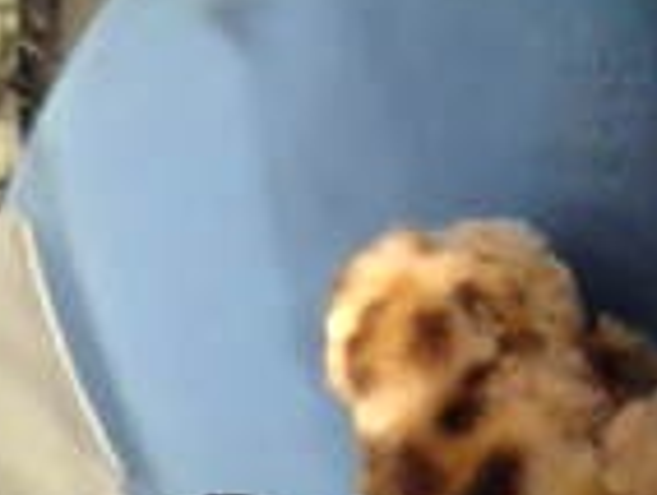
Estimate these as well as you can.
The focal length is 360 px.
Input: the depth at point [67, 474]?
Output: 26.1 centimetres
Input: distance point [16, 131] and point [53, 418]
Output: 274.2 centimetres
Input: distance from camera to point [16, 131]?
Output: 190.7 centimetres
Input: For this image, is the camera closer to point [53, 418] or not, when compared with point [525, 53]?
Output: no
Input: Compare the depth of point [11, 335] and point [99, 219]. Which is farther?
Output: point [11, 335]
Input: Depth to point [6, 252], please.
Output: 25.6 centimetres
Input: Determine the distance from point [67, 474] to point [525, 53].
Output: 45.0 centimetres
